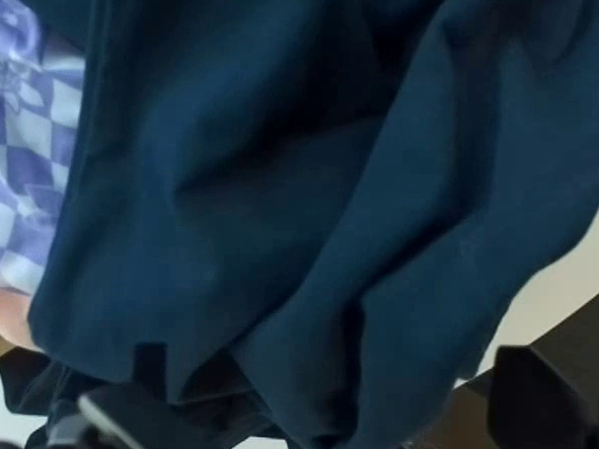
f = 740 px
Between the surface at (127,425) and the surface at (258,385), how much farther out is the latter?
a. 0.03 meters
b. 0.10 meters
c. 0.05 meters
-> b. 0.10 meters
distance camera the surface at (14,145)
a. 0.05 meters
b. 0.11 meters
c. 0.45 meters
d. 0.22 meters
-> d. 0.22 meters
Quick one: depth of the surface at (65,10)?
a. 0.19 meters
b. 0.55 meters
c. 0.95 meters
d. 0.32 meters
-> a. 0.19 meters
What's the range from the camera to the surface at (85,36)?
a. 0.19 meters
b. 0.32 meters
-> a. 0.19 meters
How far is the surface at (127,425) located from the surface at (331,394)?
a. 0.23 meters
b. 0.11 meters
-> b. 0.11 meters
